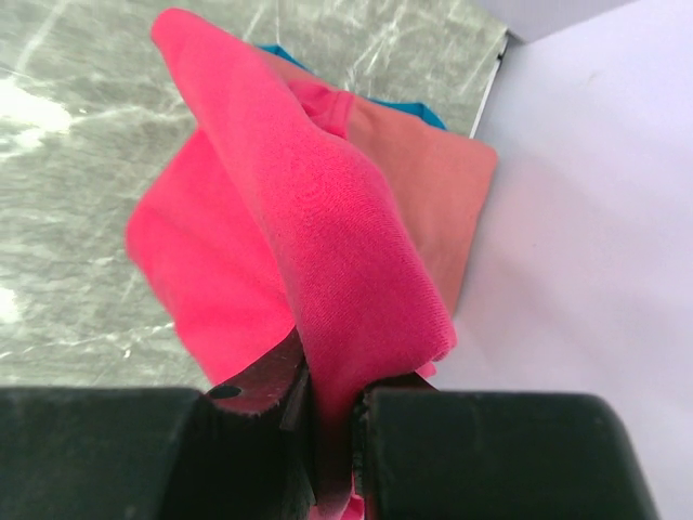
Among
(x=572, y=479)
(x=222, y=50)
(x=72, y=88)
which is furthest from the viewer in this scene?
(x=72, y=88)

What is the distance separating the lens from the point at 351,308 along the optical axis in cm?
9.6

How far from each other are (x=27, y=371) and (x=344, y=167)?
372 mm

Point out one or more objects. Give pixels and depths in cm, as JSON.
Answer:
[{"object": "crimson-pink t-shirt", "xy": [314, 206], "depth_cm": 10.4}, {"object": "salmon-pink t-shirt", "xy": [449, 200], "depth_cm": 41.6}]

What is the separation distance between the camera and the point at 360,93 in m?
0.404

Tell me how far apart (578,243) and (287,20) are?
0.312 metres

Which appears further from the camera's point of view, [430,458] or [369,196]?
[369,196]

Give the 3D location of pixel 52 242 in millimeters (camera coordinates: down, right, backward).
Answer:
(-12, -239, -333)

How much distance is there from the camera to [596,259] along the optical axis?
32.9cm

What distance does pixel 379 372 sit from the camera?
0.276ft

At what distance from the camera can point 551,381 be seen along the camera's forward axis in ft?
1.098

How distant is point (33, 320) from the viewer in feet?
1.106

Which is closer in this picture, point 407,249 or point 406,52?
point 407,249

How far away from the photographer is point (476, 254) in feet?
1.489

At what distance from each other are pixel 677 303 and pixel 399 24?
1.090 feet

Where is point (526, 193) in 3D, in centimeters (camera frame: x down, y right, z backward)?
(-6.3, 16.7, -41.3)

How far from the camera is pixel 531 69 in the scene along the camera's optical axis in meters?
0.455

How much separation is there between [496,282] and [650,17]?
25.3 centimetres
